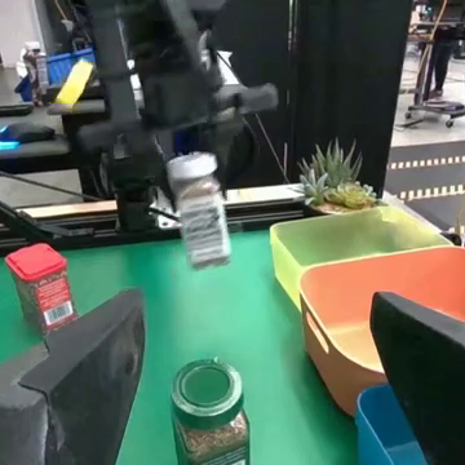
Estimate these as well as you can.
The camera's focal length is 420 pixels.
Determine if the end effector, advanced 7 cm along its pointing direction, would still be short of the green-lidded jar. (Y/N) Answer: Y
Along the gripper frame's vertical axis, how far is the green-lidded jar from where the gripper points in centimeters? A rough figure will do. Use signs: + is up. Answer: -13
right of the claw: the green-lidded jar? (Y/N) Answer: N
